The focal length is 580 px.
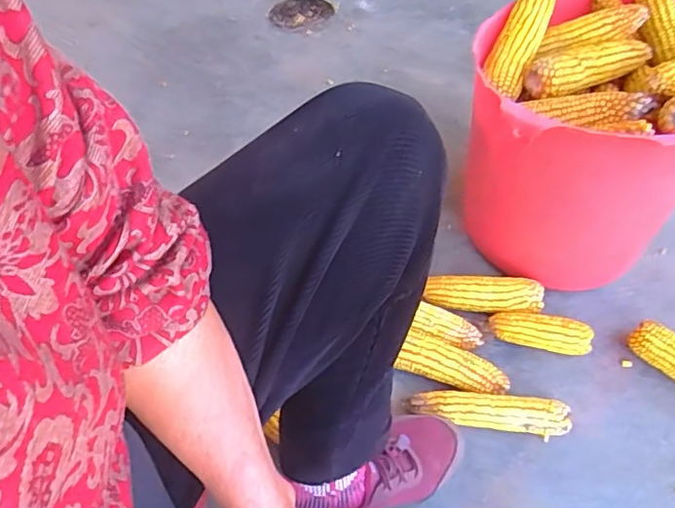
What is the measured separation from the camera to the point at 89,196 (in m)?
0.252

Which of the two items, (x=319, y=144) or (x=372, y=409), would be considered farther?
(x=372, y=409)

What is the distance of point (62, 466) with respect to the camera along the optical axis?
21.0 cm

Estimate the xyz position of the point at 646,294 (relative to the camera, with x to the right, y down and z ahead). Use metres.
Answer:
(0.451, 0.060, 0.852)

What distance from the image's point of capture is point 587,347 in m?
0.762

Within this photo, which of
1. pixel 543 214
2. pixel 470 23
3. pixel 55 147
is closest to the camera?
pixel 55 147

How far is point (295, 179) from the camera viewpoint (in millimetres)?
359

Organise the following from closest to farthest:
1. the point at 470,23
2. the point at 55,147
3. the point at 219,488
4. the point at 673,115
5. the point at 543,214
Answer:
1. the point at 55,147
2. the point at 219,488
3. the point at 673,115
4. the point at 543,214
5. the point at 470,23

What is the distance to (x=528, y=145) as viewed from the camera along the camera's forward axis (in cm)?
63.6

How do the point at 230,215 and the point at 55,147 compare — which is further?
the point at 230,215

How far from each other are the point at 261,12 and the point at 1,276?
133.2 cm

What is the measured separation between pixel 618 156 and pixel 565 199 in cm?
8.7

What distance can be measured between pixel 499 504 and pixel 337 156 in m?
0.500

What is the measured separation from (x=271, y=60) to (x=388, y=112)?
0.949m

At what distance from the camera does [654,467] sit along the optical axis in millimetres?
694

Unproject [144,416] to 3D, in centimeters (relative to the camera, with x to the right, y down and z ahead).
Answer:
(-11.4, 9.6, 34.4)

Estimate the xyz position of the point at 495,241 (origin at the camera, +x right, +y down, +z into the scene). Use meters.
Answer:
(0.215, -0.017, 0.794)

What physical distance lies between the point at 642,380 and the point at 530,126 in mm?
382

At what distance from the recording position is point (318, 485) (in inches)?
21.82

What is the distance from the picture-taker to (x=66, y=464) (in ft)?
0.695

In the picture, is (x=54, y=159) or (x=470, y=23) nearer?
(x=54, y=159)

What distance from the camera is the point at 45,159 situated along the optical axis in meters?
0.226

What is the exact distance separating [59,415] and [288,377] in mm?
202
